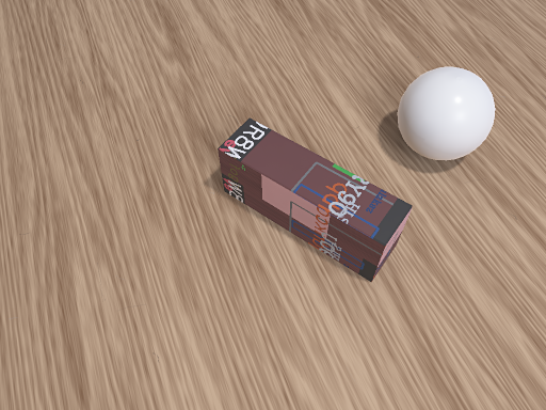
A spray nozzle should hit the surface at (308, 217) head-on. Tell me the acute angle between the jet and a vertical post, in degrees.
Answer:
90
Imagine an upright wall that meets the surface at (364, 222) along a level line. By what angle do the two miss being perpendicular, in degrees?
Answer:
0
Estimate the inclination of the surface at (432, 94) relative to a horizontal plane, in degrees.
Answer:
36
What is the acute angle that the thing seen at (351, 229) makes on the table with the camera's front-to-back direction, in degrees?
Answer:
53
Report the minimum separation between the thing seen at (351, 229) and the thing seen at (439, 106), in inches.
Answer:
2.5
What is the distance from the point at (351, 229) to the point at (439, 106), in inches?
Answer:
4.3
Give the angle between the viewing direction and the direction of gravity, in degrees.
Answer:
34
